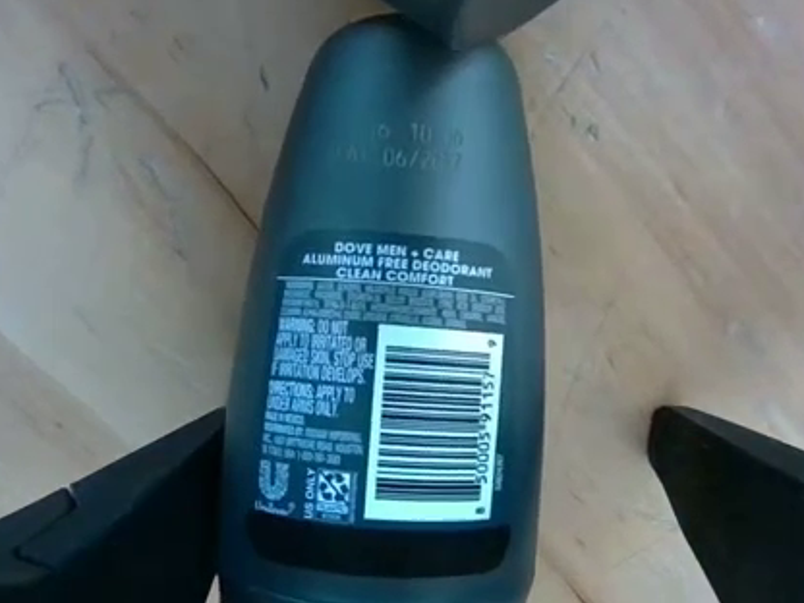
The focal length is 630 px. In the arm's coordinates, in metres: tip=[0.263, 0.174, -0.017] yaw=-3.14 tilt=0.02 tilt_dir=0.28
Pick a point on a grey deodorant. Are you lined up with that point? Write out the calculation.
Grey deodorant: pixel (395, 377)
Spot straight below the gripper: (469, 443)
Offset right in the image: about -0.011 m
Offset up in the image: about 0.027 m
Image right, in the arm's axes = (cos(yaw), sin(yaw)) = (cos(-3.14), sin(-3.14)) = (-1.000, -0.002)
Image up, in the arm's axes = (-sin(yaw), cos(yaw)) = (0.002, -1.000)
Move = offset right * image right + offset up * image up = -0.011 * (-1.000, -0.002) + 0.027 * (0.002, -1.000) = (0.011, -0.027) m
New position = tip + move = (0.263, 0.174) + (0.011, -0.027) = (0.274, 0.147) m
Distance to move = sqrt(0.011^2 + (-0.027)^2) = 0.029 m
Lined up (within 0.02 m)? 0.029 >= 0.02, so no
